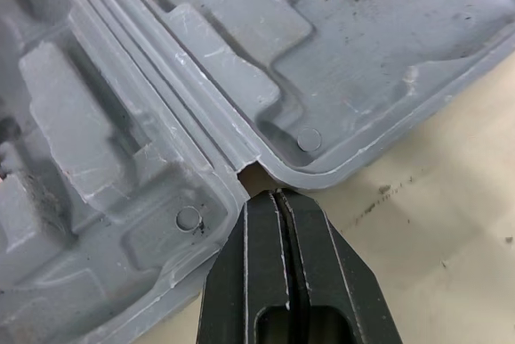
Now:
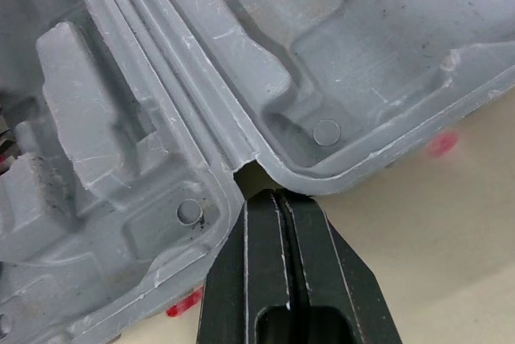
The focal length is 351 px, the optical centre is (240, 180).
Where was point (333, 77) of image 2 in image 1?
[311, 91]
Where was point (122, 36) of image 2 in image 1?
[112, 57]
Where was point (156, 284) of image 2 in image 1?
[173, 285]
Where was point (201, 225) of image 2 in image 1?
[201, 230]
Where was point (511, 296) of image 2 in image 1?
[473, 265]
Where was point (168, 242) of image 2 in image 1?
[171, 249]
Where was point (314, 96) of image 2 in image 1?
[296, 108]
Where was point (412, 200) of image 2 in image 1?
[386, 193]
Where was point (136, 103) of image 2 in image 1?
[127, 118]
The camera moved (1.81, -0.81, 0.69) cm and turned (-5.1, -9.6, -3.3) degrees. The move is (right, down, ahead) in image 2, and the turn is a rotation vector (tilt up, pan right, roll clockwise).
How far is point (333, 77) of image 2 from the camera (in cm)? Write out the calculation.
In image 1: (311, 91)
Lens distortion: small
Without the rotation = (311, 91) rotated by (5.1, 9.6, 3.3) degrees = (384, 58)
Parallax in x = 384 - 333 = 51 px
Pixels from centre = 384 - 240 = 144 px
Depth = (focal length * move right - pixels from centre * move ahead) / parallax = (351 * 1.81 - 144 * 0.69) / 51 = (635.31 - 99.36) / 51 = 535.95 / 51 = 10.5 cm
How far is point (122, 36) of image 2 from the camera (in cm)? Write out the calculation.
In image 1: (112, 57)
Lens distortion: small
Without the rotation = (112, 57) rotated by (5.1, 9.6, 3.3) degrees = (180, 22)
Parallax in x = 180 - 122 = 58 px
Pixels from centre = 180 - 240 = -60 px
Depth = (focal length * move right - pixels from centre * move ahead) / parallax = (351 * 1.81 - (-60) * 0.69) / 58 = (635.31 - (-41.4)) / 58 = 676.71 / 58 = 11.7 cm
